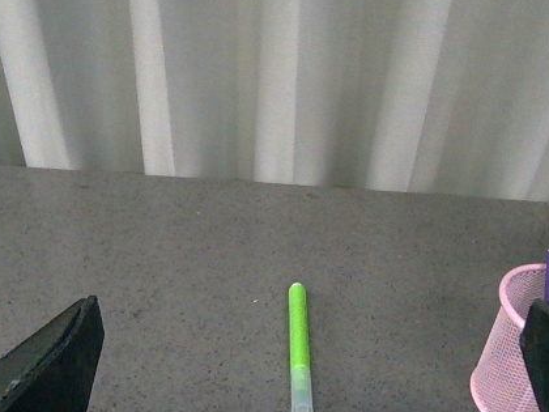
How far is the surface at (445, 131) from where the picture was taken? In centimeters, please.
63.8 cm

Estimate how far from the lens the surface at (150, 196) is. In centimeters, please.
62.8 cm

closest to cam between the surface at (413, 75) and the surface at (371, 300)?
the surface at (371, 300)

Depth of the surface at (149, 161) from the viewer? In centimeters, please.
66.6 cm

Is distance camera to the surface at (285, 242) smaller than 30 cm? (Y/N)
N

What is the distance between the surface at (21, 8) and the surface at (413, 75), measured point to point? In centimeters, please.
43.2 cm

Can you tell how far the surface at (21, 8) is from the camera? In centimeters, please.
54.9 cm

